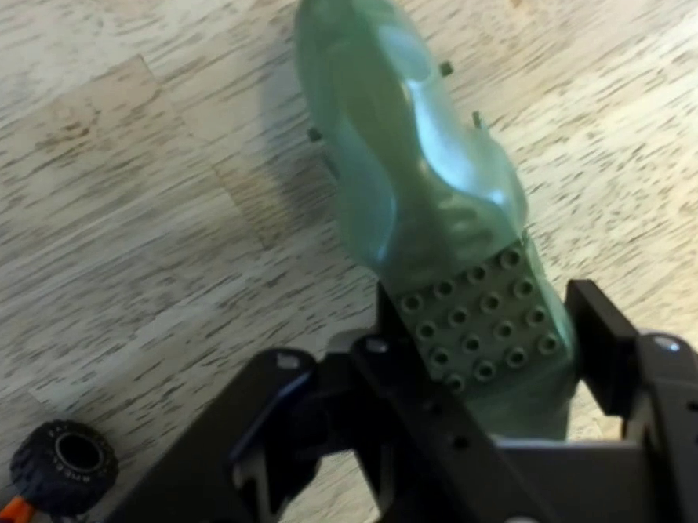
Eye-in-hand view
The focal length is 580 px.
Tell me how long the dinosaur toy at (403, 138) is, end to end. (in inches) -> 4.6 in
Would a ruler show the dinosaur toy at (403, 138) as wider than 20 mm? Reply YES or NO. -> YES
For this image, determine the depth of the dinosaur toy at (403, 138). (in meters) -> 0.121 m
